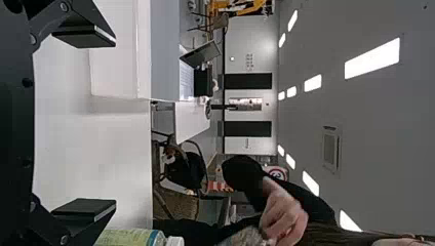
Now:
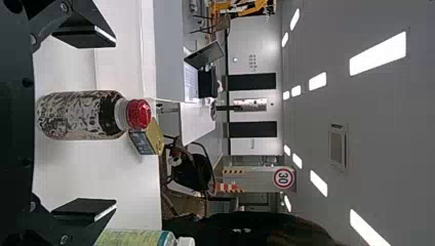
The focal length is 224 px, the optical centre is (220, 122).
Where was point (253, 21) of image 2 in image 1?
[251, 20]
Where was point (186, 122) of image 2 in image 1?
[180, 120]
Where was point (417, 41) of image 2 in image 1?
[409, 47]
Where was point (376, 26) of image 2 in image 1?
[371, 30]
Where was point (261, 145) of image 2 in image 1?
[255, 144]
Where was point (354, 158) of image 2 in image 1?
[346, 160]
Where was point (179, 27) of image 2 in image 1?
[175, 27]
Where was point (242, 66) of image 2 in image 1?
[239, 65]
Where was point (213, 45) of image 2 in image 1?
[210, 45]
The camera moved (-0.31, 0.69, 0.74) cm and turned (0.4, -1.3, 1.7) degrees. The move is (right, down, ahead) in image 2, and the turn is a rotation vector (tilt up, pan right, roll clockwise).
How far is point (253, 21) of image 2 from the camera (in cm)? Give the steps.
In image 1: (251, 20)
Lens distortion: small
With the camera's turn undone = (251, 20) rotated by (-0.4, 1.3, -1.7) degrees = (253, 21)
Shift in x = 253 − 253 = 0 px, too small to triangulate
Estimated depth ≈ 664.8 cm
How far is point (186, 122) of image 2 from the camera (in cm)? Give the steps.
In image 1: (180, 120)
Lens distortion: small
With the camera's turn undone = (180, 120) rotated by (-0.4, 1.3, -1.7) degrees = (185, 123)
Shift in x = 185 − 186 = -1 px, too small to triangulate
Estimated depth ≈ 133.0 cm
